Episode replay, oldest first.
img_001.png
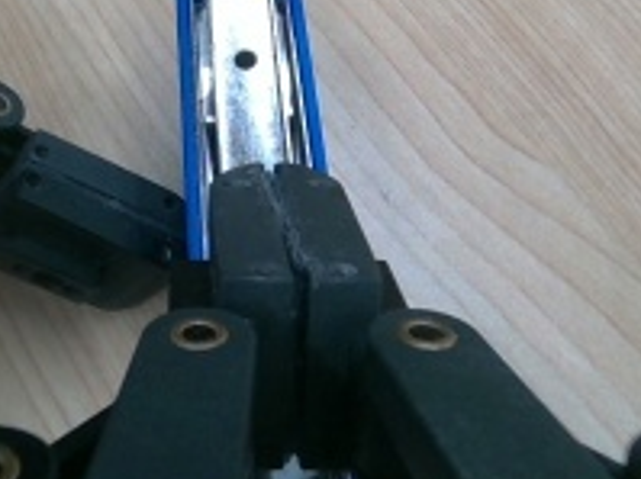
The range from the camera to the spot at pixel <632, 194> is 17 cm.
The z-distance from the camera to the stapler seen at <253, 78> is 11 cm.
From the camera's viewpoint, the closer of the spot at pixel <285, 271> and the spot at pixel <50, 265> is the spot at pixel <285, 271>.
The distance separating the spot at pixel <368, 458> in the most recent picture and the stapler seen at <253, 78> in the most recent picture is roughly 6 cm.
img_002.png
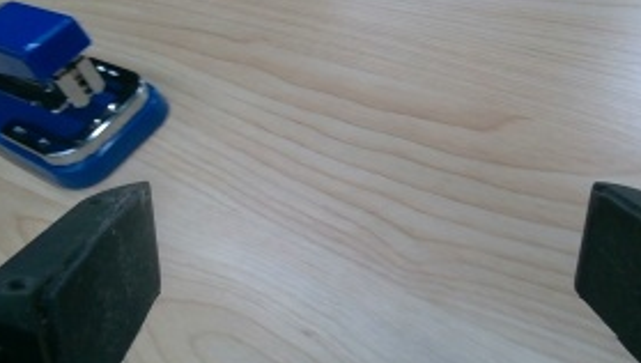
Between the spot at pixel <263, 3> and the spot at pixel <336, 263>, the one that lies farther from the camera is the spot at pixel <263, 3>.
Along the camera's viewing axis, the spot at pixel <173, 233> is 18 cm out.
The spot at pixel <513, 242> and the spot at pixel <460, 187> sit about 3 cm from each other.
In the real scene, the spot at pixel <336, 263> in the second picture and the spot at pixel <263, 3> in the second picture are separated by 17 cm, point to point.
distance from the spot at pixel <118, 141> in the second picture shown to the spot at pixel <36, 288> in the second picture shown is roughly 15 cm
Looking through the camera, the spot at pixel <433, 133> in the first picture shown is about 17 cm away.
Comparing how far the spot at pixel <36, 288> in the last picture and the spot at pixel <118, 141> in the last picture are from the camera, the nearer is the spot at pixel <36, 288> in the last picture.
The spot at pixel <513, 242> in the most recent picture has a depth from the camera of 16 cm.
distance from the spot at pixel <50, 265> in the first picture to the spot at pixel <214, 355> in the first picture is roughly 6 cm
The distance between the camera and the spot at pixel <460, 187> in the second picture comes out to 17 cm.
